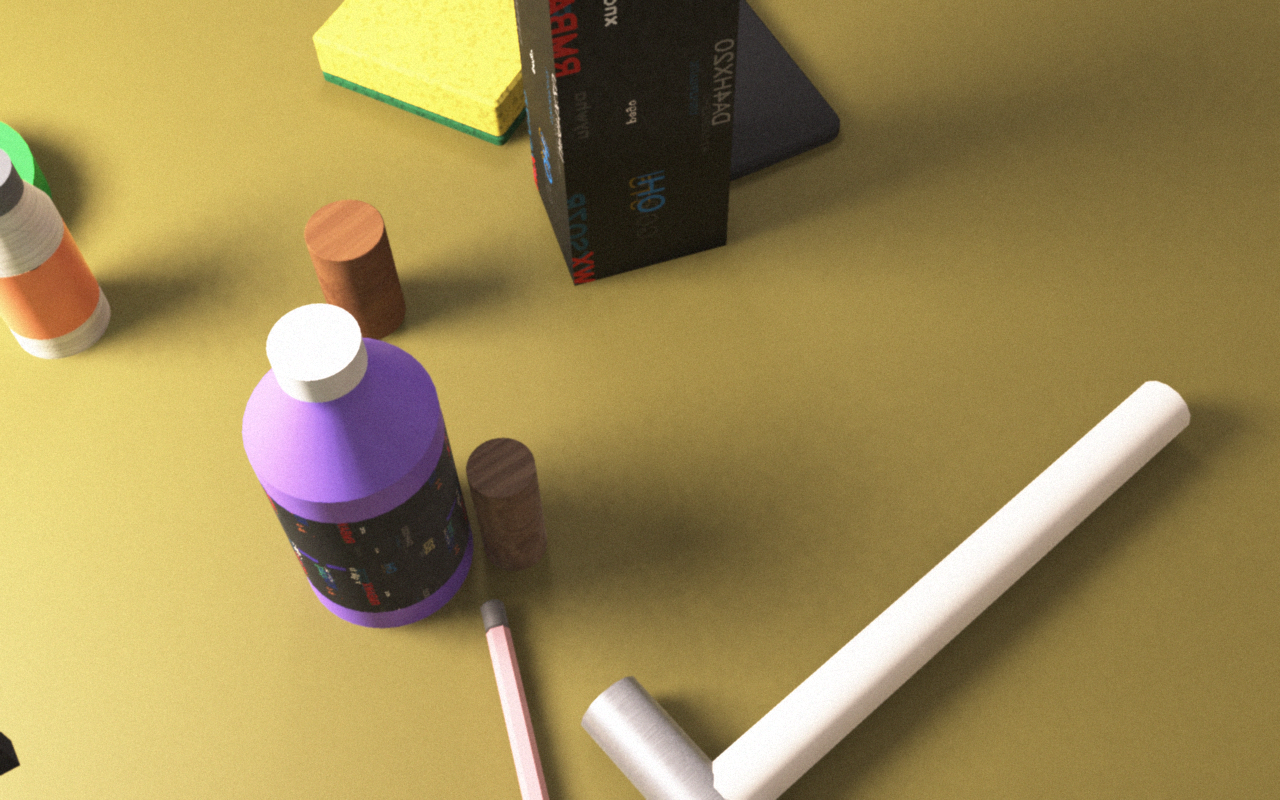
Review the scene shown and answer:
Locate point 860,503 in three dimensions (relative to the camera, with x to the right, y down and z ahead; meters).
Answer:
(0.092, 0.043, 0.584)

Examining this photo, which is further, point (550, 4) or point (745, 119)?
point (745, 119)

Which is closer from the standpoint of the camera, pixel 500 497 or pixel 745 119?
pixel 500 497

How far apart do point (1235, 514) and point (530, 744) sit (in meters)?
0.30

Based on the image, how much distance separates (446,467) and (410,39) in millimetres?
281

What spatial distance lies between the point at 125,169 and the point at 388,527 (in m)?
0.30

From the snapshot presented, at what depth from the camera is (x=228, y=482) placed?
594 mm

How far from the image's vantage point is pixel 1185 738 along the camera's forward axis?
0.53m

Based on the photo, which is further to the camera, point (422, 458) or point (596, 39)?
point (596, 39)

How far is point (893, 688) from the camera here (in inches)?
20.58

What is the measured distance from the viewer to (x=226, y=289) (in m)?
0.65

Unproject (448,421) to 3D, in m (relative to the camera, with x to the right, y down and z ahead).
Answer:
(-0.083, 0.009, 0.609)

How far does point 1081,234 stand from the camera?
0.66 metres

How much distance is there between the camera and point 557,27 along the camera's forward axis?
20.38 inches

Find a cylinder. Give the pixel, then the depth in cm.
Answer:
[356,265], 58.8 cm

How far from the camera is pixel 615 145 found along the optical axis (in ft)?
1.90

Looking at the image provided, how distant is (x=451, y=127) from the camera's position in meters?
0.70
